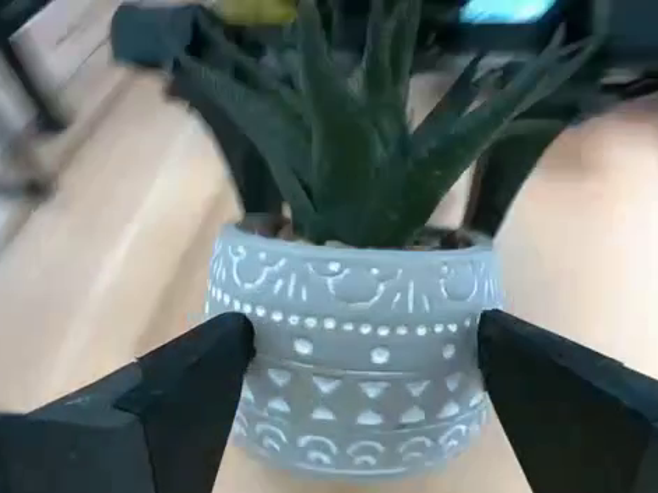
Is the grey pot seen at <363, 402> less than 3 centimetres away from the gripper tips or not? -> Yes
